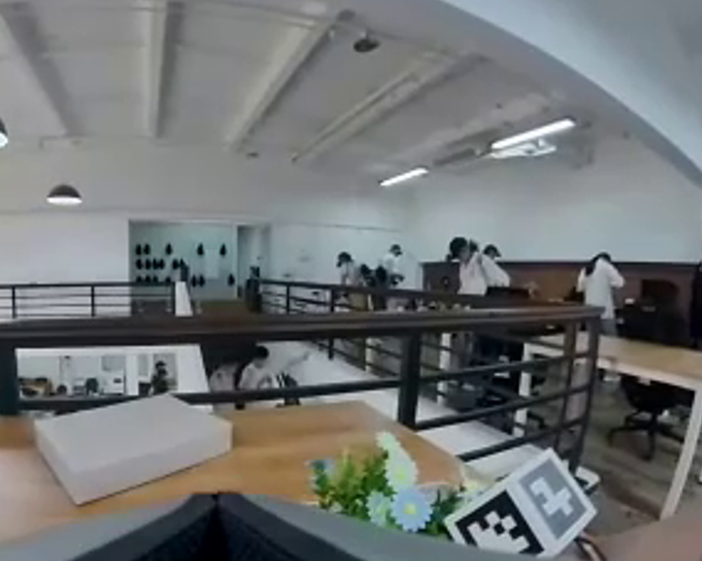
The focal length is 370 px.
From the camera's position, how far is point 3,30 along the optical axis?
2.272 m

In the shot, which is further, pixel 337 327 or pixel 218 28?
pixel 218 28

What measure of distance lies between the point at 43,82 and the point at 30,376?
7.454m

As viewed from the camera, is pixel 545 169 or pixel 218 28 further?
pixel 545 169

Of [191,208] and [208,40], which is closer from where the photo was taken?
[208,40]

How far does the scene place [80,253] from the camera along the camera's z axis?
574.1 centimetres

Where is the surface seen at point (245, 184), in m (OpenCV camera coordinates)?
(-2.042, -1.995, 7.309)

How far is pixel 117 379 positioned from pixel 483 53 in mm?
9880

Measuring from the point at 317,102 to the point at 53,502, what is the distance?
5952mm

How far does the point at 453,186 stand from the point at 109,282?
7.044 metres

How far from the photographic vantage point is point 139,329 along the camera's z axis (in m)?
0.904

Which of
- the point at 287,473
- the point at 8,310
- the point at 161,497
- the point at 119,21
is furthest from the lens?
the point at 8,310

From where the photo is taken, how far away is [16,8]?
226.3 centimetres

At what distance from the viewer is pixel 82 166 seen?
557.6 cm

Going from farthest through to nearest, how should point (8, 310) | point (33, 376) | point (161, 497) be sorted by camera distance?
point (33, 376)
point (8, 310)
point (161, 497)

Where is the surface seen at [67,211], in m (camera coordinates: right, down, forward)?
(-5.099, -1.428, 5.555)

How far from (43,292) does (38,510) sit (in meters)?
7.160

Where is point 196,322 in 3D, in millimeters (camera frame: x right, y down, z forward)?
(-444, 122, 1021)

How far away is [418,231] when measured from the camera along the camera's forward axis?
8348 millimetres

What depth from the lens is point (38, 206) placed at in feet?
16.962

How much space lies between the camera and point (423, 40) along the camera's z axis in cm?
380.8

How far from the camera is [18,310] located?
16.644ft

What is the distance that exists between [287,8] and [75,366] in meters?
9.150
